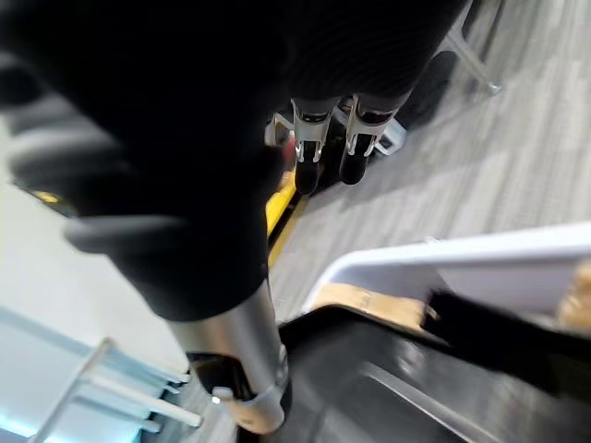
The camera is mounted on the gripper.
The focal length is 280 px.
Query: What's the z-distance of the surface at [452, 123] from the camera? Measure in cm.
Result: 112.6 cm
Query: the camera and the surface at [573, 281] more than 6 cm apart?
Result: yes
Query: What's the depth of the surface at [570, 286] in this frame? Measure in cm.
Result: 14.2 cm
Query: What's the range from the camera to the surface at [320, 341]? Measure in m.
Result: 0.262 m
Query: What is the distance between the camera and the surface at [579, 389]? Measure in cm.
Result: 7.7 cm
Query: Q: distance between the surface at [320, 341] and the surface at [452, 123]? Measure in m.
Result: 1.201 m
